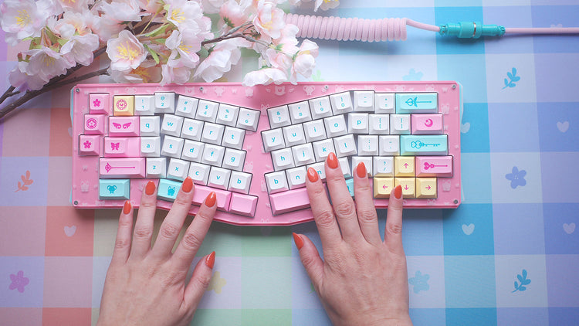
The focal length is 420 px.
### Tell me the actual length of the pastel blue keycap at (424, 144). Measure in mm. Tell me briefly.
Best guess, 42 mm.

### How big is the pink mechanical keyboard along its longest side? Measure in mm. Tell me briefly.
Around 342 mm long.

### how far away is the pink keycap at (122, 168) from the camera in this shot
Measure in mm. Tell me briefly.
Looks like 377 mm.

